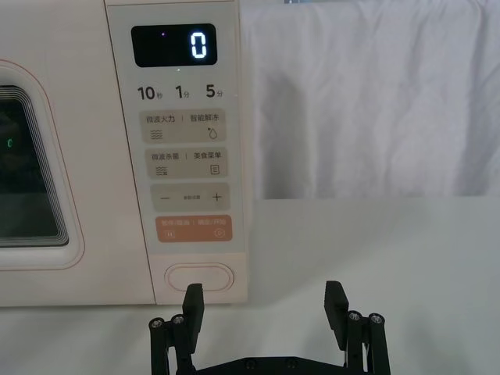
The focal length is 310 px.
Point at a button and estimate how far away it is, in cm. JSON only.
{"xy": [201, 276], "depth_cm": 25.7}
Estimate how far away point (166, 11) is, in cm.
18.5
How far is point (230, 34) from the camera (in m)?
0.19
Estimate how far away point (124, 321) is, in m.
0.27
